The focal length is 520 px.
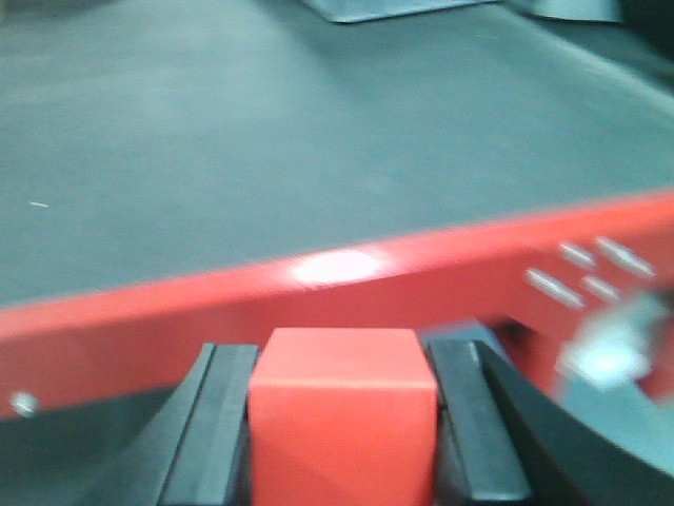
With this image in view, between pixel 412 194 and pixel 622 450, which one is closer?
pixel 622 450

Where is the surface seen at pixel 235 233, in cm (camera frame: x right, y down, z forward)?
(-9.4, -0.1, 48.0)

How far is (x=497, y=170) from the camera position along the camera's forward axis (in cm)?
54.9

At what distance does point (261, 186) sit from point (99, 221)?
0.520 ft

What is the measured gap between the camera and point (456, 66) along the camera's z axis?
2.538 feet

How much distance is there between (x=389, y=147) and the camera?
595 millimetres

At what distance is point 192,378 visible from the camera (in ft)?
0.32

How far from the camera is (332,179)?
54.5cm

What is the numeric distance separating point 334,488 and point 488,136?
56.7 centimetres

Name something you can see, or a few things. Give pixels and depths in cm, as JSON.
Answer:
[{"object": "magnetic block", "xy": [342, 423], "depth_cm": 9.3}]

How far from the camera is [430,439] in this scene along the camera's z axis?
0.301 ft

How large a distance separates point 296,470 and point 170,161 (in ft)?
1.77

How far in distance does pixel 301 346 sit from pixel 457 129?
56.2 centimetres

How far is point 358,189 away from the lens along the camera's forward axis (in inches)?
20.83

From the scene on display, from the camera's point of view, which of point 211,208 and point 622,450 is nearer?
point 622,450

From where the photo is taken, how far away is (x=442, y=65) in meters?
0.78

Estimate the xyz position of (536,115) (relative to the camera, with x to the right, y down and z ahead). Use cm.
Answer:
(24.6, -14.8, 64.9)

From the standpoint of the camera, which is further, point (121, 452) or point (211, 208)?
point (211, 208)
